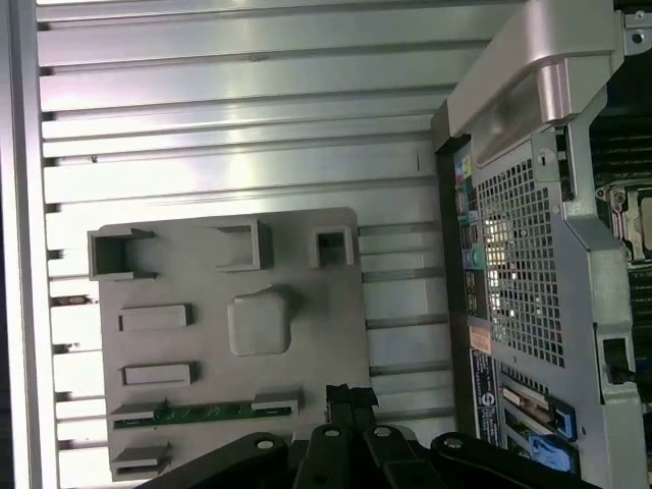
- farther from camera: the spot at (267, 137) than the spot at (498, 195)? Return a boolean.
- True
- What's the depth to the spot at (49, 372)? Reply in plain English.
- Around 33.4 centimeters.
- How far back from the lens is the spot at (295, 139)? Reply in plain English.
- Somewhere near 34.6 centimeters.
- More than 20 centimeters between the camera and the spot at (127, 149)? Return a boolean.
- True
